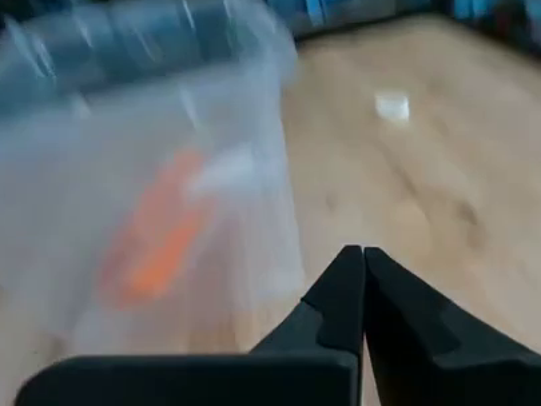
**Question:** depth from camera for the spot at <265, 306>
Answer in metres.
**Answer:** 0.270 metres

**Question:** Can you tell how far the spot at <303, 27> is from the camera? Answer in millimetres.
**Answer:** 743 millimetres

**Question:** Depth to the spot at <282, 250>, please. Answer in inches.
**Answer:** 10.0 inches

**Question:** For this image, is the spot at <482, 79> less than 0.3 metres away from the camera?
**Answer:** no

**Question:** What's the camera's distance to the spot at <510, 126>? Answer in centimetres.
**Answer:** 36.9 centimetres

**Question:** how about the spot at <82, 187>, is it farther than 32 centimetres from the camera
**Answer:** no

